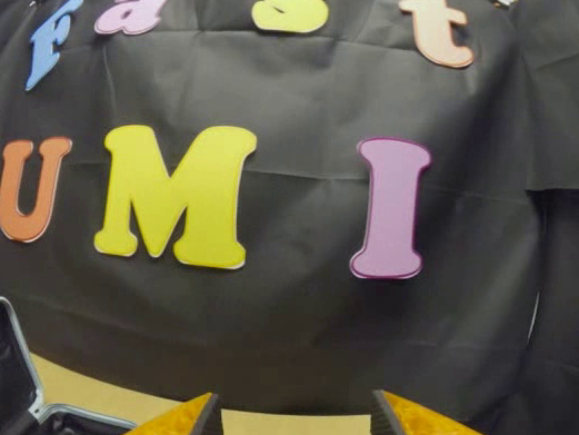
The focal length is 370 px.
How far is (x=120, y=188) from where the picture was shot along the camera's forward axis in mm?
784

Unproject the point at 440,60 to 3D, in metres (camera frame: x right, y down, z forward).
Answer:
(0.389, -0.481, 0.826)

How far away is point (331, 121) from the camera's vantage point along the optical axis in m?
0.803

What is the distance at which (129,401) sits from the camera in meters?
0.703

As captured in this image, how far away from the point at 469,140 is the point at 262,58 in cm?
55.4

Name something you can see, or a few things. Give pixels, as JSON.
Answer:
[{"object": "table", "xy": [272, 433]}]

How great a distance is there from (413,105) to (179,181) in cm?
57.9

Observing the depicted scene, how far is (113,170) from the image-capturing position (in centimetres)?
78.8

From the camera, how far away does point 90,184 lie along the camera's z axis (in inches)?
31.21

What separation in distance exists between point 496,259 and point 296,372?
0.585 metres

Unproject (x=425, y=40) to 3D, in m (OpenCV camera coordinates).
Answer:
(0.355, -0.551, 0.831)

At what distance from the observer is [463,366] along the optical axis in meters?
0.784

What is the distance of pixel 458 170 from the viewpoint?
815 mm

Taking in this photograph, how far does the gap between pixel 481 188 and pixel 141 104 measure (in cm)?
86.4

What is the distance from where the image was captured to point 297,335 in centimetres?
76.5
